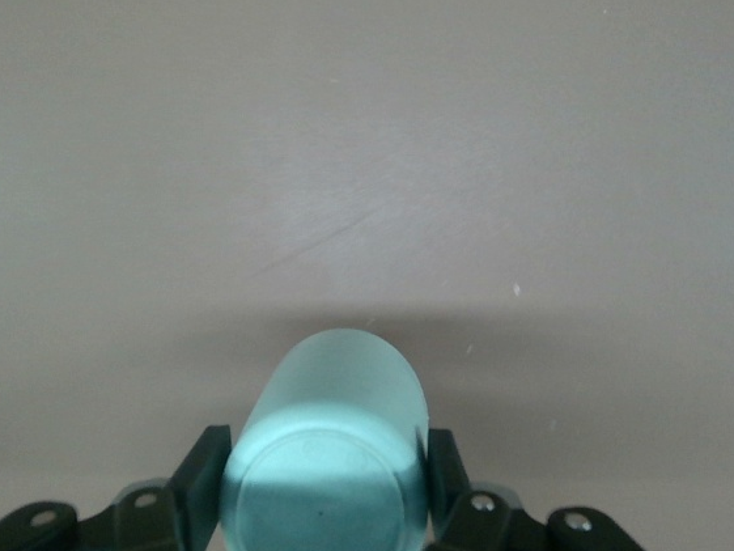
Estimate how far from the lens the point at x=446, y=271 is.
11.2 inches
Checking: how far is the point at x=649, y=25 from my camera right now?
10.8 inches
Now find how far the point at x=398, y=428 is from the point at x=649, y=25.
10.6 inches
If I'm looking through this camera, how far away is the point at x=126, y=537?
4.0 inches
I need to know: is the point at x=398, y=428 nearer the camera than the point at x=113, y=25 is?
yes
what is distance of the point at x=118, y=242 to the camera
11.3 inches
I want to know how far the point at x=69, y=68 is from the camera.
11.2 inches
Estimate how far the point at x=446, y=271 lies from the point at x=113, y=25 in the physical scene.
9.2 inches
